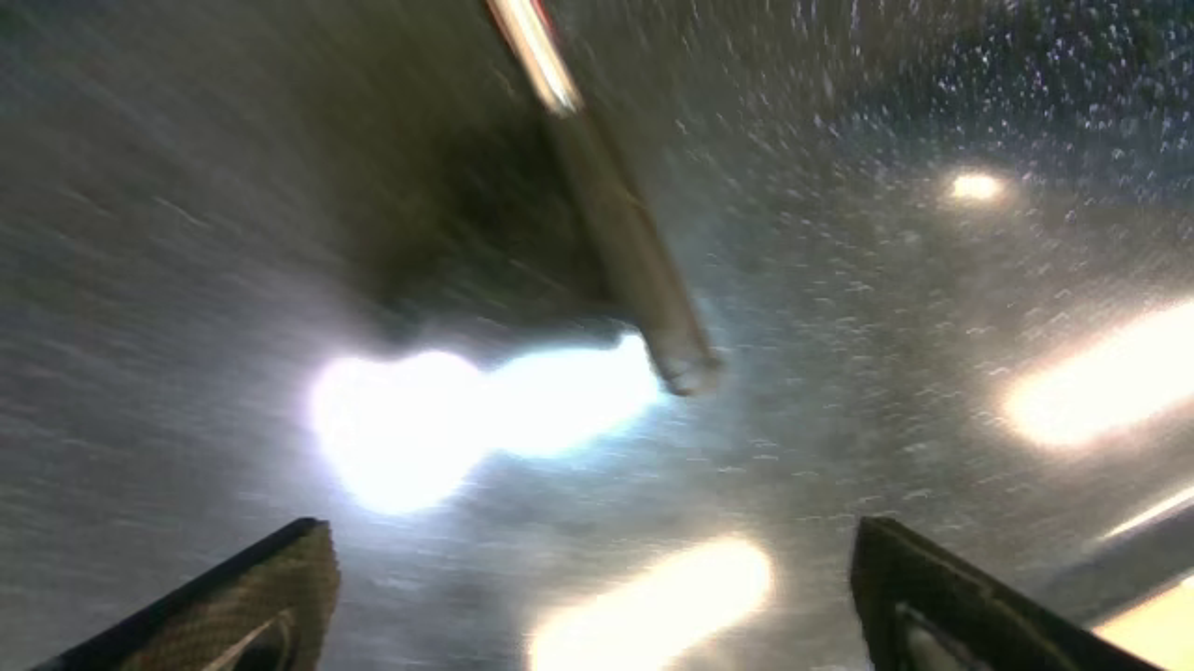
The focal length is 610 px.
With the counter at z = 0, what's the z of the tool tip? 86 millimeters
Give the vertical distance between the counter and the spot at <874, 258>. 0 millimeters
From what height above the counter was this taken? 174 millimeters
